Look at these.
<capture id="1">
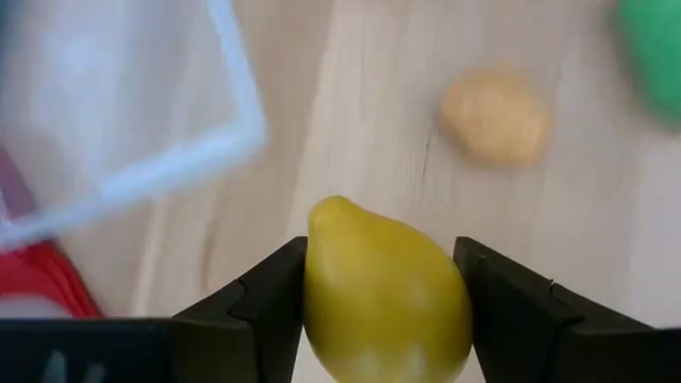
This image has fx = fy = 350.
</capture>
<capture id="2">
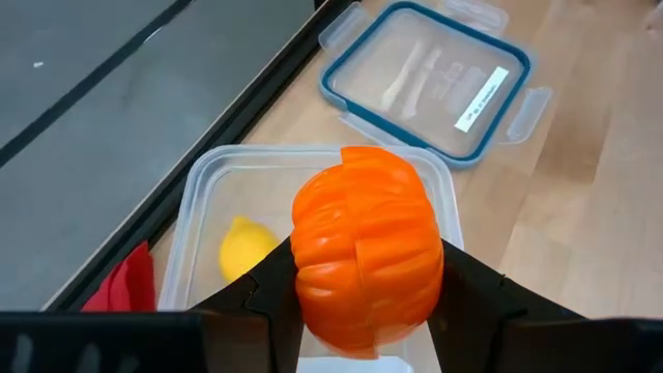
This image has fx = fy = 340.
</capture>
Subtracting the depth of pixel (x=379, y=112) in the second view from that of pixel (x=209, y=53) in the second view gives 82.9 centimetres.
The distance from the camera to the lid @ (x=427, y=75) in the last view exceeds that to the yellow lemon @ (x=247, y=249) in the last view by 11.5 centimetres.
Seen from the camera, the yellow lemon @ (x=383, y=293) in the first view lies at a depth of 7.3 centimetres.
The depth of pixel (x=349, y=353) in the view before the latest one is 7.5 centimetres.
